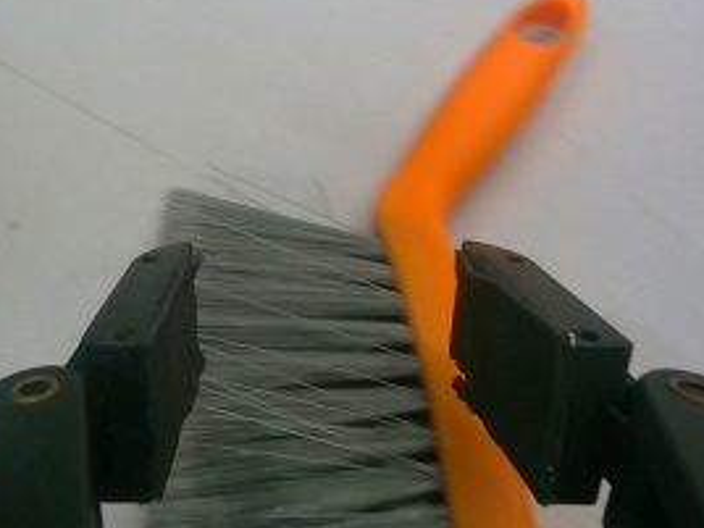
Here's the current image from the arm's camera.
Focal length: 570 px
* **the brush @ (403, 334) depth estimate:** 0.140 metres
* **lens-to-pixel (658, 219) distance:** 0.167 metres
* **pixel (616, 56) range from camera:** 0.199 metres
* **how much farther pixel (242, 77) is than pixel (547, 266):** 0.037 metres
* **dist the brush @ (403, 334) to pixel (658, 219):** 0.081 metres
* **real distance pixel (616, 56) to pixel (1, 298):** 0.208 metres
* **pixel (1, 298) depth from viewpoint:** 0.154 metres
